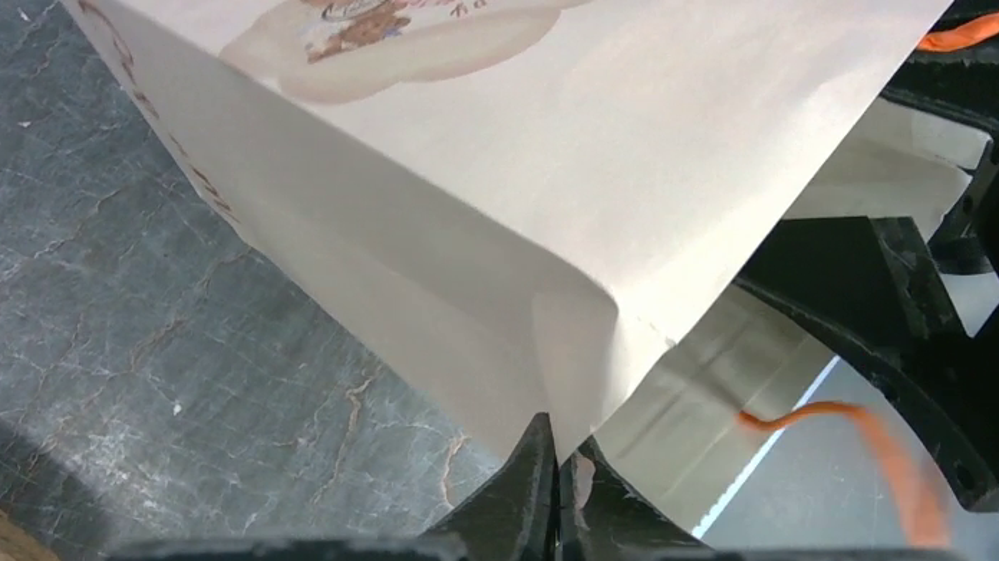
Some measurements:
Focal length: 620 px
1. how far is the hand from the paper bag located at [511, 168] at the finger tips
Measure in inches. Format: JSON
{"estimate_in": 2.8}
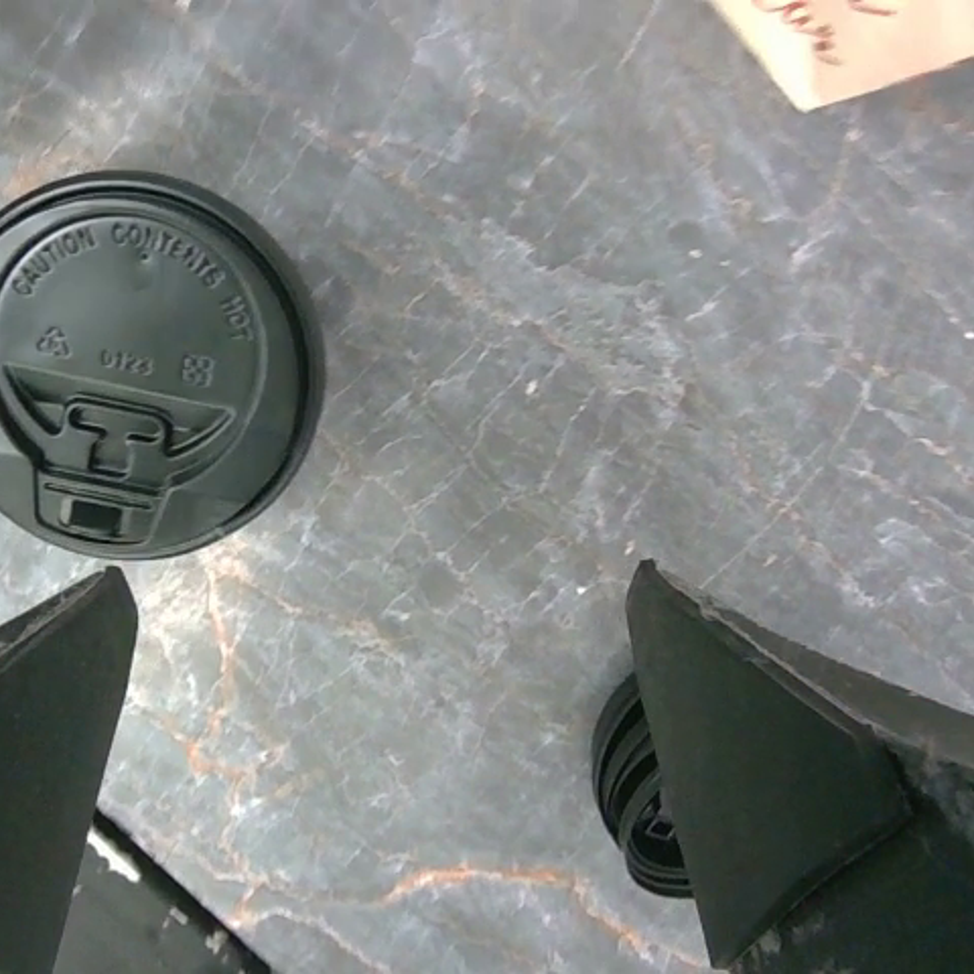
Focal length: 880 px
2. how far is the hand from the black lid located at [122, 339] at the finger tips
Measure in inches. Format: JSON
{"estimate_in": 3.4}
